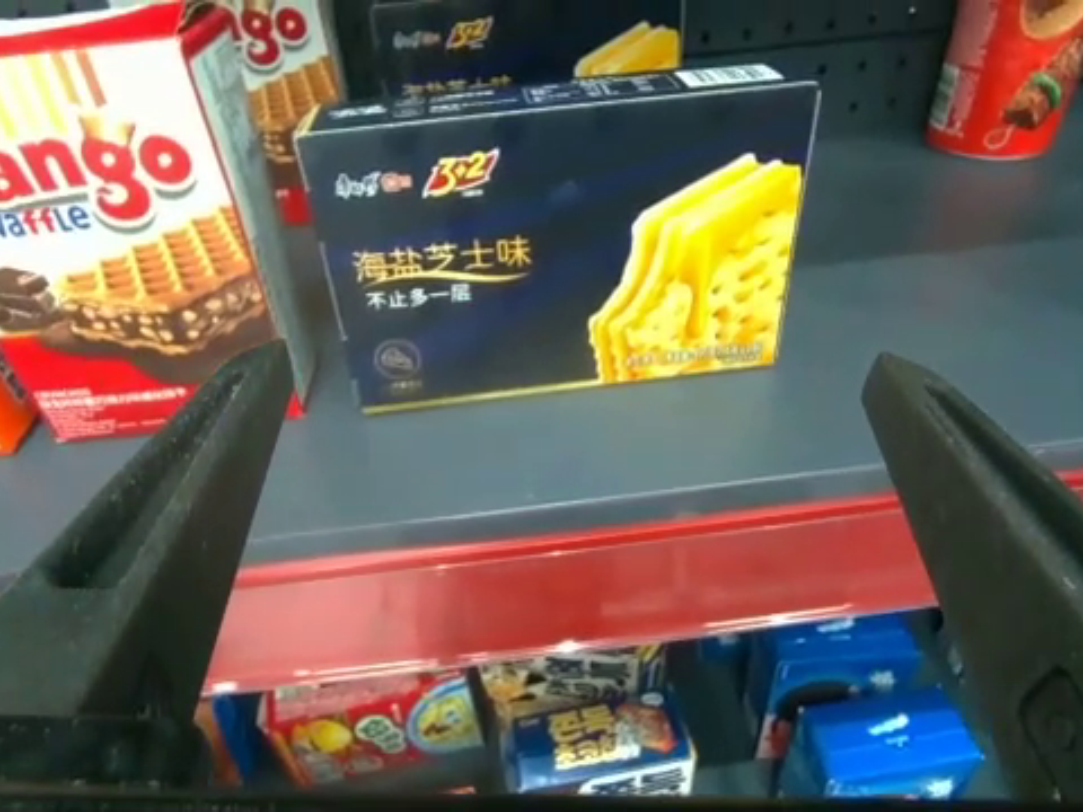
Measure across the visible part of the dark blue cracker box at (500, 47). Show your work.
Actual size ≈ 15.4 cm
Edge pixels: (373, 47), (680, 47)
Size in the image = 680 - 373 = 307 px
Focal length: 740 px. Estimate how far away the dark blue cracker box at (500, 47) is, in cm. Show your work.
Depth = focal length × actual size / size in the image = 740 × 15.4 / 307 = 37.1 cm
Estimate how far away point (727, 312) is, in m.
0.248
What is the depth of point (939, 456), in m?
0.105
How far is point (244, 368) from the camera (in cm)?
11.5
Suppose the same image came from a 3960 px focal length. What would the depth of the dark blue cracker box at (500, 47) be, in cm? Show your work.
Depth = focal length × actual size / size in the image = 3960 × 15.4 / 307 = 198.6 cm
